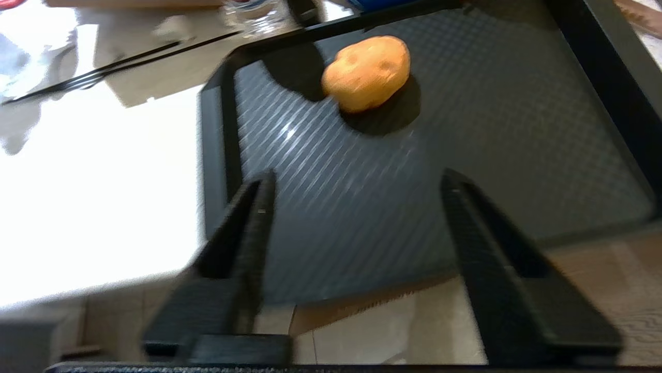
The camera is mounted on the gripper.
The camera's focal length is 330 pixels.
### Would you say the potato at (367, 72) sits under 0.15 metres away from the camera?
no

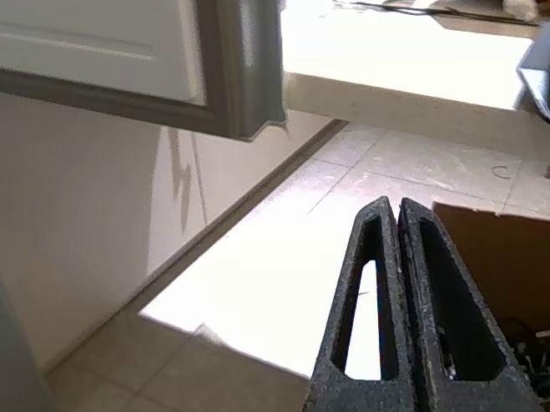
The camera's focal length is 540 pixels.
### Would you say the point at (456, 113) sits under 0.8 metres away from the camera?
yes

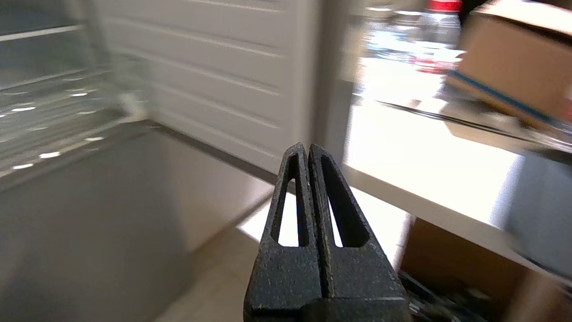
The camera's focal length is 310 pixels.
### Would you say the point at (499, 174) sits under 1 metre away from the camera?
yes

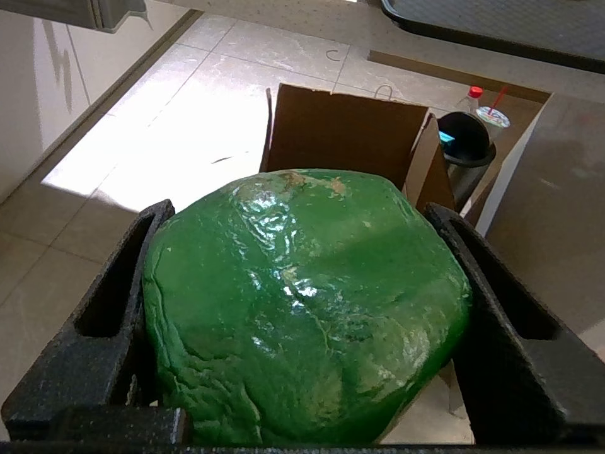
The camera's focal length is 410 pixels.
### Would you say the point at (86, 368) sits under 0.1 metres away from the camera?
yes

